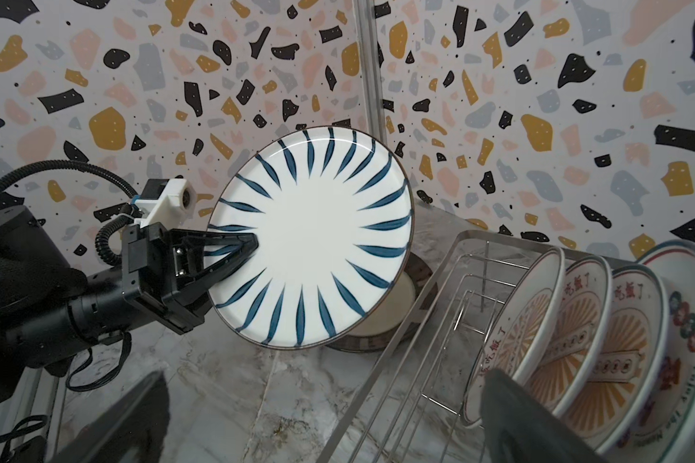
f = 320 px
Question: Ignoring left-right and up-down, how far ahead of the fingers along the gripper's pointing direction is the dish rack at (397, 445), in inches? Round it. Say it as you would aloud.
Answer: Five inches

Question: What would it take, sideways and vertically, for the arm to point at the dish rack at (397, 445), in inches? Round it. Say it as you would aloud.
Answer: Right: three inches / down: ten inches

